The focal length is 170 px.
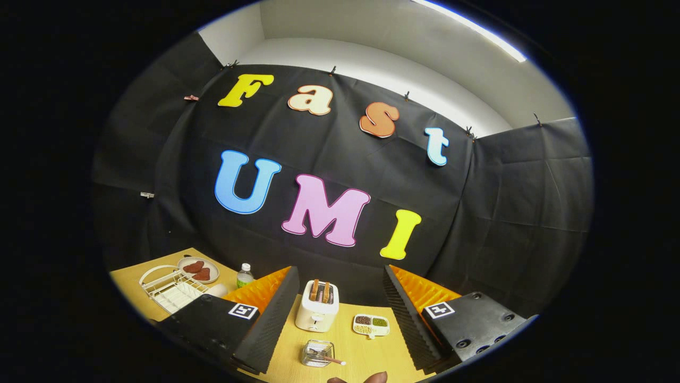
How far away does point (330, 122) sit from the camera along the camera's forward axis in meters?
0.779

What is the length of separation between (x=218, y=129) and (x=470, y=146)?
154.5cm

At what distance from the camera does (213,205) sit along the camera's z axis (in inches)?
27.15

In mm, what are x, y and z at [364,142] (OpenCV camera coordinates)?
(98, -310, 804)

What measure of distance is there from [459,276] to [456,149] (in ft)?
2.849

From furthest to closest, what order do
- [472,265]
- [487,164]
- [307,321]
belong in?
[487,164] > [472,265] > [307,321]

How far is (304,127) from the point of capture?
29.99 inches

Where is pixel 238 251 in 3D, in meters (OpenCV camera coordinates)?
(-0.518, 0.300, 0.703)

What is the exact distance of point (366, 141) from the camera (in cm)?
80.6

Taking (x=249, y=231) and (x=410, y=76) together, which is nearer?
(x=249, y=231)

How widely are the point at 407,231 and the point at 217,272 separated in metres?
0.947

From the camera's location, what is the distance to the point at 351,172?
79.3 cm

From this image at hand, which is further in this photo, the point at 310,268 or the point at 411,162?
the point at 411,162

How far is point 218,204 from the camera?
693mm

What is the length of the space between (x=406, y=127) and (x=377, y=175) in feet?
1.202

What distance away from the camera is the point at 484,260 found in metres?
0.640

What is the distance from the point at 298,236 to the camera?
2.459ft
